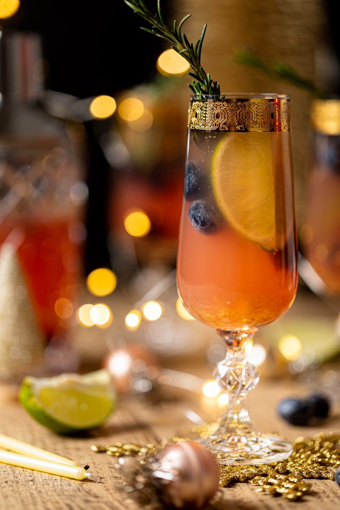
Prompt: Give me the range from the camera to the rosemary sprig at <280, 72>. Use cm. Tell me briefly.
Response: Estimated at 63.5 centimeters.

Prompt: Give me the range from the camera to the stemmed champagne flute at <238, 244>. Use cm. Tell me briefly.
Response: Estimated at 52.6 centimeters.

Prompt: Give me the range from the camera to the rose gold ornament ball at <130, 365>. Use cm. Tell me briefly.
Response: Estimated at 66.5 centimeters.

